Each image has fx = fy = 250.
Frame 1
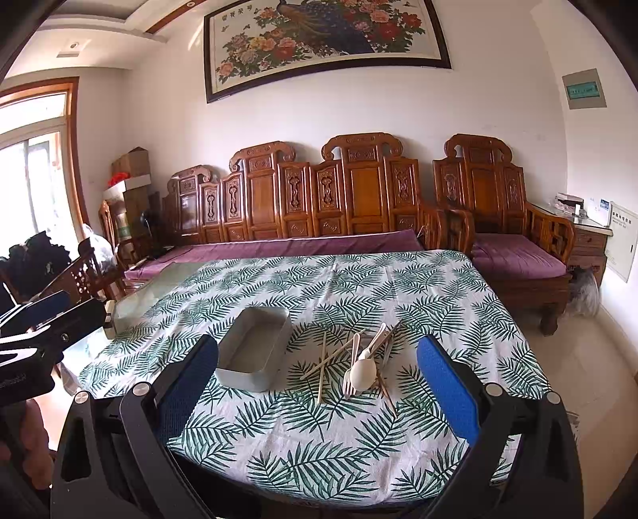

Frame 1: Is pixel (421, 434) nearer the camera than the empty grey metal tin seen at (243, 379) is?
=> yes
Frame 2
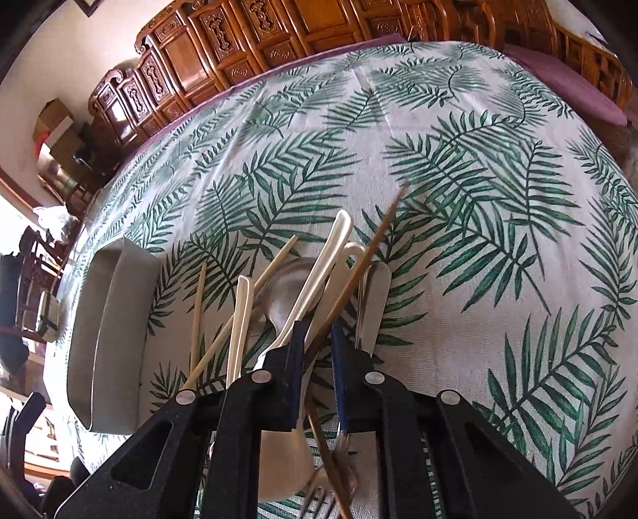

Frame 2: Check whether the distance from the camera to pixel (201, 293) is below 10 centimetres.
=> no
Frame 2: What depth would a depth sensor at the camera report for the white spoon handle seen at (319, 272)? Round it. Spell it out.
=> fifteen centimetres
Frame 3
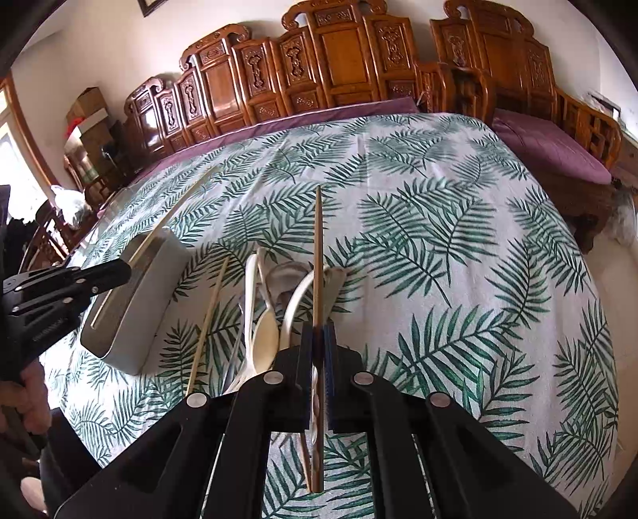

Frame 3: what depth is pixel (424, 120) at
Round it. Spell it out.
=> forty-six centimetres
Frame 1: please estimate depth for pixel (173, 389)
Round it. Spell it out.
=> seven centimetres
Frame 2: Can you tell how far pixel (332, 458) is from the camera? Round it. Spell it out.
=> eleven centimetres
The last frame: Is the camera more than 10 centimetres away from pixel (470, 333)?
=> yes
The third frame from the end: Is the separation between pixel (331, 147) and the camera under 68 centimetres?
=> no
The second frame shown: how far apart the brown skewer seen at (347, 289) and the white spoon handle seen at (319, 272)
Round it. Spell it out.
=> two centimetres
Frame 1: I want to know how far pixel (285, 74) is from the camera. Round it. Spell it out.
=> one hundred thirty-one centimetres
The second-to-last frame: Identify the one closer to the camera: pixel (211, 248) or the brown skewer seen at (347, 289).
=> the brown skewer seen at (347, 289)
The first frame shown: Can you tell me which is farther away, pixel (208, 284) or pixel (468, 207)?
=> pixel (468, 207)
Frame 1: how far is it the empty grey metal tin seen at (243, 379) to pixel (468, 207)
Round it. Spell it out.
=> one hundred fifty-six centimetres
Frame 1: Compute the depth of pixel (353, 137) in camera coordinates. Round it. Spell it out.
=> one hundred forty centimetres
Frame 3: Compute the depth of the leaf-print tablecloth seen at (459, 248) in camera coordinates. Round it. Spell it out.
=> twenty-three centimetres
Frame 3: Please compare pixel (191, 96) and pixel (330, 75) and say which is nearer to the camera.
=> pixel (330, 75)
